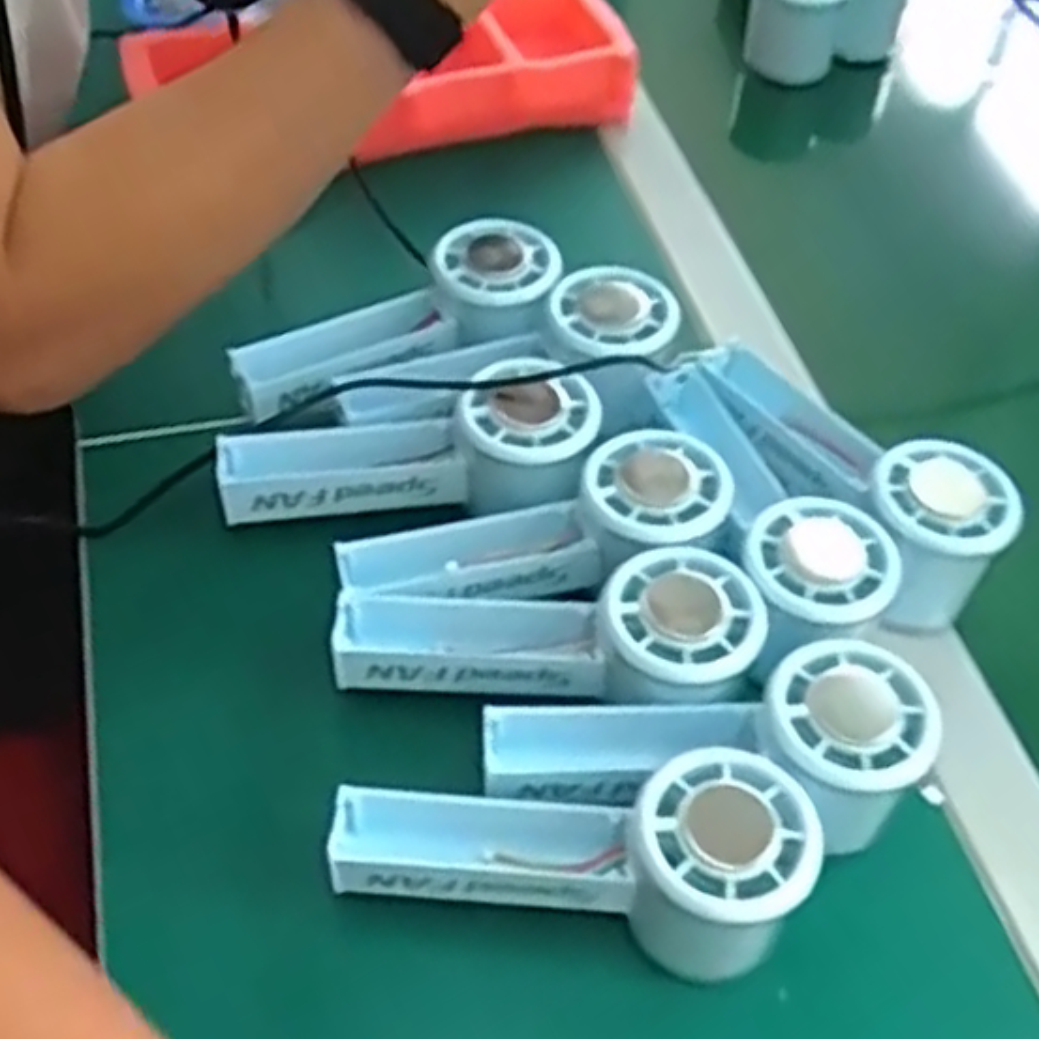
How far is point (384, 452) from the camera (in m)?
0.49
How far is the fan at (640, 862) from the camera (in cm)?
40.5
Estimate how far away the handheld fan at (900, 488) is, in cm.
52.5
